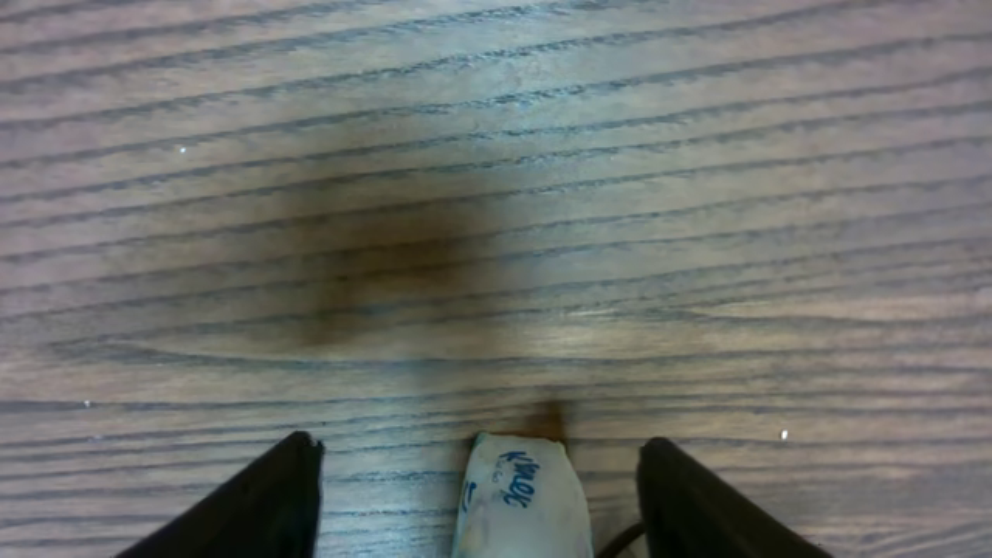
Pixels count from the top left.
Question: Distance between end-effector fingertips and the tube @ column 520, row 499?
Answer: 12 mm

